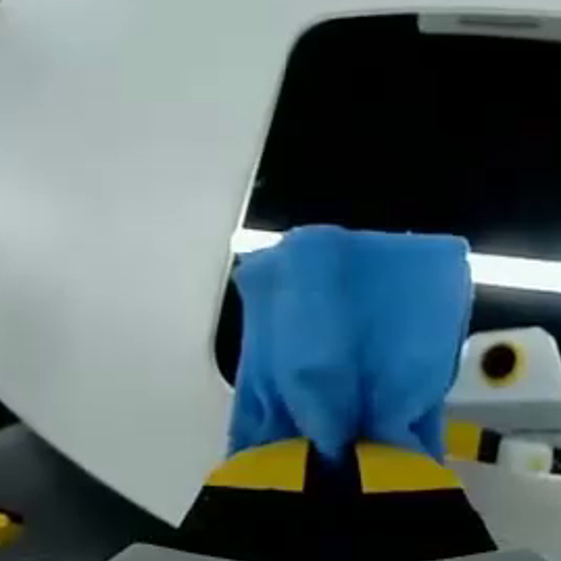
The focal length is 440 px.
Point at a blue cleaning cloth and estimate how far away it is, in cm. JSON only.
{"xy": [353, 313], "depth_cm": 11.4}
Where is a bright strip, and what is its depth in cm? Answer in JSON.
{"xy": [501, 272], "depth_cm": 12.7}
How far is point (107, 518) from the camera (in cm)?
16.6
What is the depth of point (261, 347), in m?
0.12
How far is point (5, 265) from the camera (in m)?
0.26
